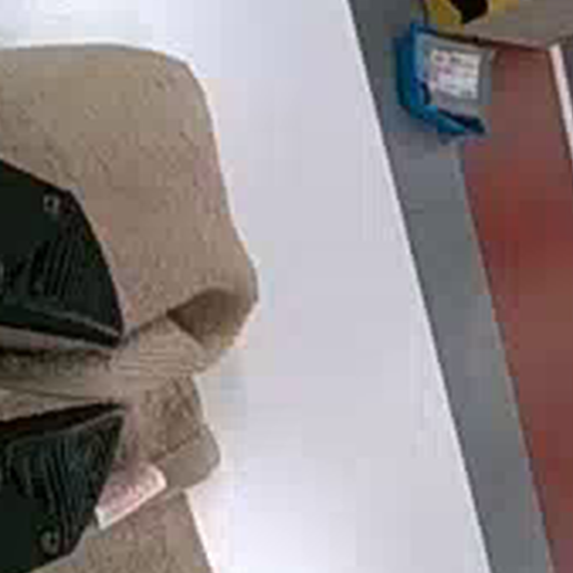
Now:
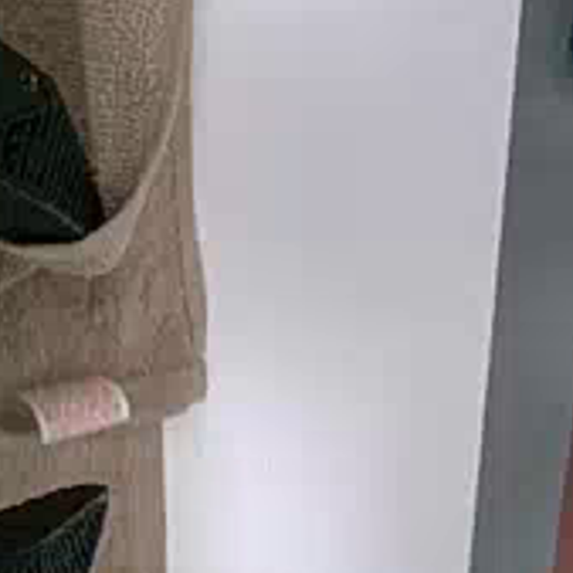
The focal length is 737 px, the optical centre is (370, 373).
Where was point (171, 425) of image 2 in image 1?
[195, 492]
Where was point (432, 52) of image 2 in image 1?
[307, 121]
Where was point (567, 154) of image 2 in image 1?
[431, 196]
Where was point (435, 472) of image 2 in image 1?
[430, 480]
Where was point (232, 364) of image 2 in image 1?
[230, 428]
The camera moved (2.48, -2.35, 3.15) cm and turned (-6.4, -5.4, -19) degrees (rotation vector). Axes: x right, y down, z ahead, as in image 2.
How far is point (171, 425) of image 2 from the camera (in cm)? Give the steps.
Match in image 1: (195, 492)
Lens distortion: small
Corrected for the turn = (195, 492) rotated by (6.4, 5.4, 19) degrees = (252, 358)
Shift in x = 252 - 171 = 81 px
Pixels from centre = 252 - 370 = -118 px
Depth = (focal length * move right - pixels from centre * move ahead) / shift = (737 * 2.48 - (-118) * 3.15) / 81 = (1827.76 - (-371.7)) / 81 = 2199.46 / 81 = 27.2 cm
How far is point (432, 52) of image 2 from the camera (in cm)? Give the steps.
Match in image 1: (307, 121)
Lens distortion: small
Corrected for the turn = (307, 121) rotated by (6.4, 5.4, 19) degrees = (478, 30)
Shift in x = 478 - 432 = 46 px
Pixels from centre = 478 - 370 = 108 px
Depth = (focal length * move right - pixels from centre * move ahead) / shift = (737 * 2.48 - 108 * 3.15) / 46 = (1827.76 - 340.2) / 46 = 1487.56 / 46 = 32.3 cm
